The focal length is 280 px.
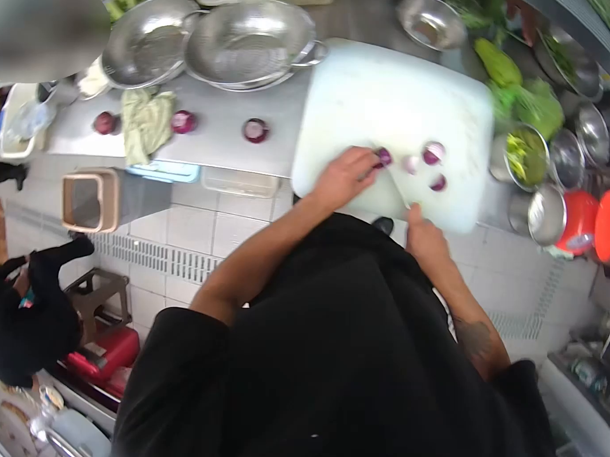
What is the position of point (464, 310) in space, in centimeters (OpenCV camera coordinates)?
(25.0, 12.4, 36.3)

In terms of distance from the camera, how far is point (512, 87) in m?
0.399

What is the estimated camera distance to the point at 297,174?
20.14 inches

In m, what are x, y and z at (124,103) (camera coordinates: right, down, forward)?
(-0.425, -0.305, 0.498)

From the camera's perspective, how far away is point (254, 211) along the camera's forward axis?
1.393m

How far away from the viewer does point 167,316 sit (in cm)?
26.2

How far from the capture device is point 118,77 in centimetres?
43.7

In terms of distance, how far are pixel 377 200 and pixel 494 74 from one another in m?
0.415

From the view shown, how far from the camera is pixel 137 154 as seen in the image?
0.524 m

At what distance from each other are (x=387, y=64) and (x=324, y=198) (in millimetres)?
309

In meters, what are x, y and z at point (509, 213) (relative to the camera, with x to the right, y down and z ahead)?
(0.477, -0.042, 0.509)

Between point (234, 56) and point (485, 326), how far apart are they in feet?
2.180

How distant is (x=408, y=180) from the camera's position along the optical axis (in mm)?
478

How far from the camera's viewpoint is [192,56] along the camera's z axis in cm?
40.2

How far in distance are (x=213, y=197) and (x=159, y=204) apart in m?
0.298

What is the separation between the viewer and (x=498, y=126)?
455 mm

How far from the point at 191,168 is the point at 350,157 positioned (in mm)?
736
